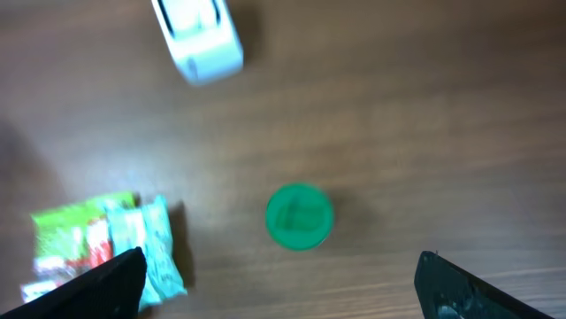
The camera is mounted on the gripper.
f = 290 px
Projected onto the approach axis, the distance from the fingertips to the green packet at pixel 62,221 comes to 0.24 metres.
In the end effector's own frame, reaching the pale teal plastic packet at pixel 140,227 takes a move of 0.17 metres left, 0.15 metres down and 0.21 metres forward.
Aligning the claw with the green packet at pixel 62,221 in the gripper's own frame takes 0.29 metres left and 0.16 metres down.
